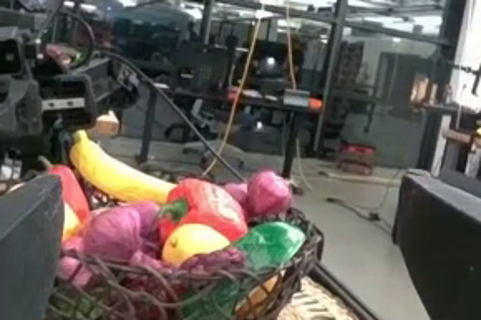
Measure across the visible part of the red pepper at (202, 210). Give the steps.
Physical size ~ 7.9 cm
Opposite edges: (160, 210), (242, 210)
Size in the image = 242 - 160 = 82 px
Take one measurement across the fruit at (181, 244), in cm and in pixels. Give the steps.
Physical size ~ 4.8 cm
Opposite edges: (163, 252), (215, 232)
Size in the image = sqrt((215 - 163)**2 + (252 - 232)**2) = 56 px
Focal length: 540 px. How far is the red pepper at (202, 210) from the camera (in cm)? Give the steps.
Distance from the camera = focal length * physical size / size in the image = 540 * 7.9 / 82 = 52.0 cm
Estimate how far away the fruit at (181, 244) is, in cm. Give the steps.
Distance from the camera = focal length * physical size / size in the image = 540 * 4.8 / 56 = 46.3 cm
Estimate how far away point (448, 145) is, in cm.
362.7
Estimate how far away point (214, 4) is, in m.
4.531
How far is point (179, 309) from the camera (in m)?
0.391
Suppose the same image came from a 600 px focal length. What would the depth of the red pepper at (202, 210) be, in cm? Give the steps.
Distance from the camera = focal length * physical size / size in the image = 600 * 7.9 / 82 = 57.8 cm
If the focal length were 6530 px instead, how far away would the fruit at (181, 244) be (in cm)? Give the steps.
Distance from the camera = focal length * physical size / size in the image = 6530 * 4.8 / 56 = 559.7 cm
